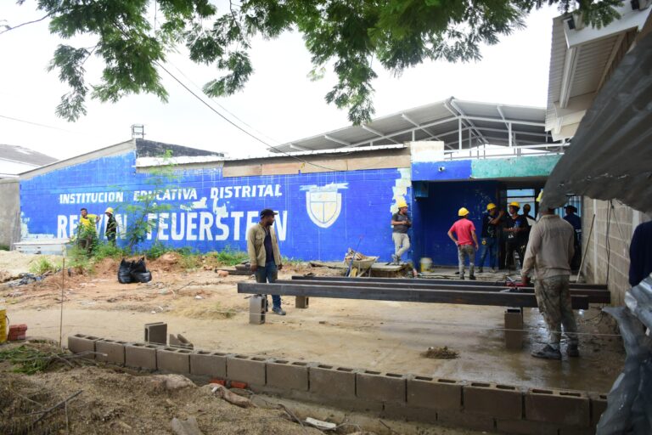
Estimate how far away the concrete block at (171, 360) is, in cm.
480.1
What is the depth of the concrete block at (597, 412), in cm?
323.0
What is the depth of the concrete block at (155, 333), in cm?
546.5
